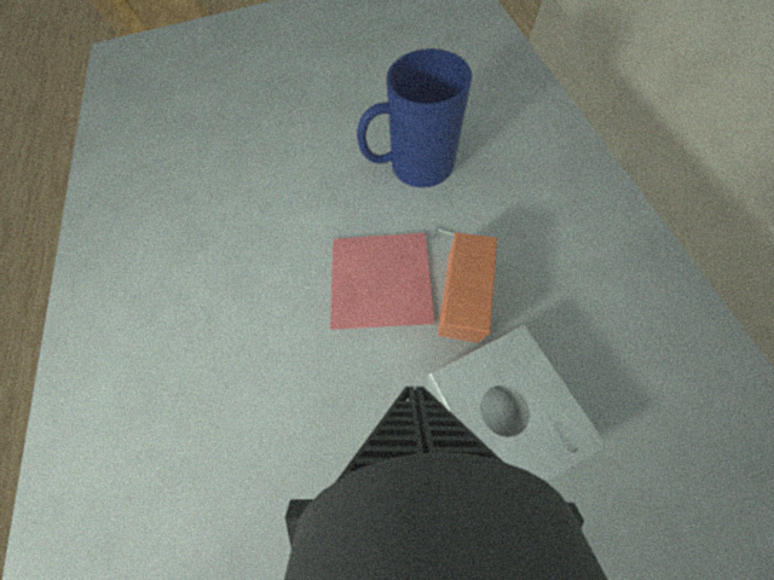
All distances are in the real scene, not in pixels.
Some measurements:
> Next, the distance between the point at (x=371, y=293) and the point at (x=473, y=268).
103 mm.
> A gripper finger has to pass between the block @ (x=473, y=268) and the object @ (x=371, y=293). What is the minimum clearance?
5 mm.
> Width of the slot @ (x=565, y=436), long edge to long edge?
10 mm.
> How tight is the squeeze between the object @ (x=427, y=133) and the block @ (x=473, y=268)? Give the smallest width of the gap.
92 mm.
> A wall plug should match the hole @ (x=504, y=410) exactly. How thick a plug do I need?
37 mm.
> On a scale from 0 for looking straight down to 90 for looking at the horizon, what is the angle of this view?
21 degrees.
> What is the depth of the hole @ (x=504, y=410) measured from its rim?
34 mm.
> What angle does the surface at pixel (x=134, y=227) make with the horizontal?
0 degrees.
